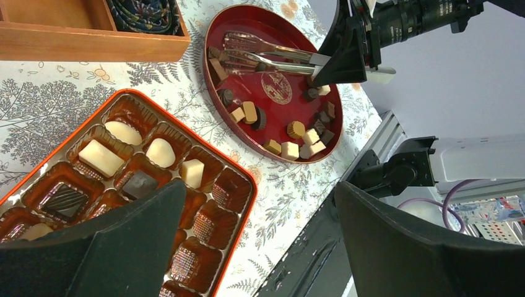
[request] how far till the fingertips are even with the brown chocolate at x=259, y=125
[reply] Still 0.204 meters.
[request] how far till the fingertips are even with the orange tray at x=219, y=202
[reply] Still 0.074 meters.
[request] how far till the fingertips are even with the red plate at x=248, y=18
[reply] Still 0.418 meters.
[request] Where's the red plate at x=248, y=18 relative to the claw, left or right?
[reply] The answer is left.
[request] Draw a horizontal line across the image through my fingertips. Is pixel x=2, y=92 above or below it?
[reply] In the image, pixel x=2, y=92 is above the fingertips.
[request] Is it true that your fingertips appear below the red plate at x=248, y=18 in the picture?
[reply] Yes.
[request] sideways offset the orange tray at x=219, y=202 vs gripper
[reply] 0.050 meters to the left.
